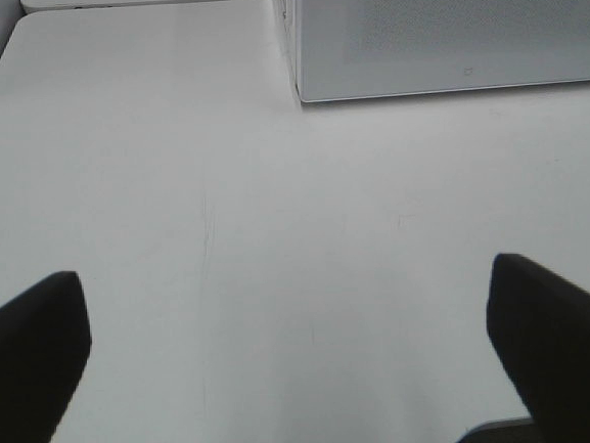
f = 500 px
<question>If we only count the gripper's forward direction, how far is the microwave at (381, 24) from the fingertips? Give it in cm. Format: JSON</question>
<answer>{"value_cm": 38}</answer>
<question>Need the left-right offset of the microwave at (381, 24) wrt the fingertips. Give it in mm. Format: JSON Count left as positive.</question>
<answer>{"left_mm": -89}</answer>
